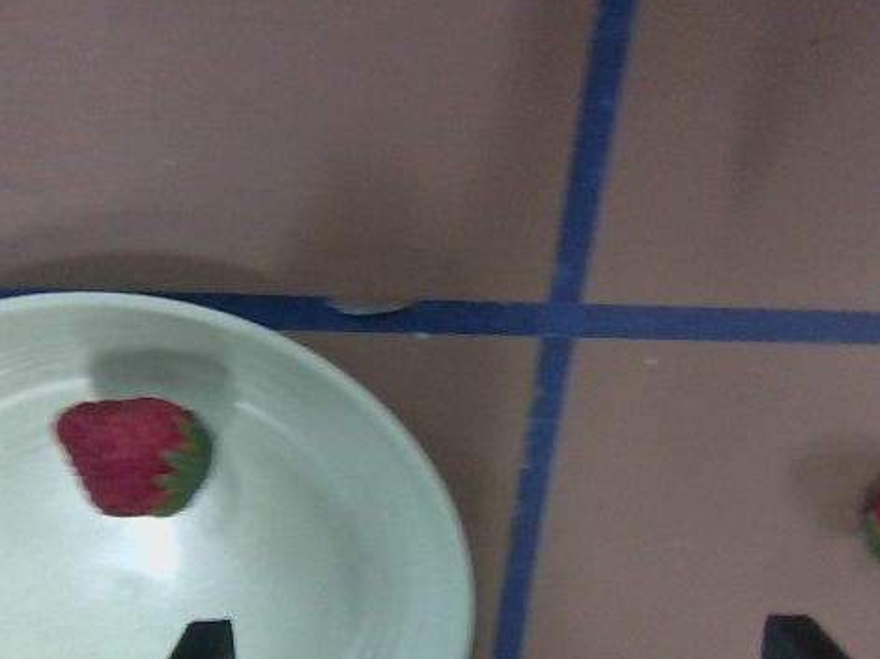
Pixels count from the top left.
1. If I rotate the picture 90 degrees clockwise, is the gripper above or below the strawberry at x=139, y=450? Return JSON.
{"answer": "below"}
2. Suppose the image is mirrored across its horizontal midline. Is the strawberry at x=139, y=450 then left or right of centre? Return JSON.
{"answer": "left"}
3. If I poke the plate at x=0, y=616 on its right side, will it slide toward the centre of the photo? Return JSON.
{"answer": "no"}
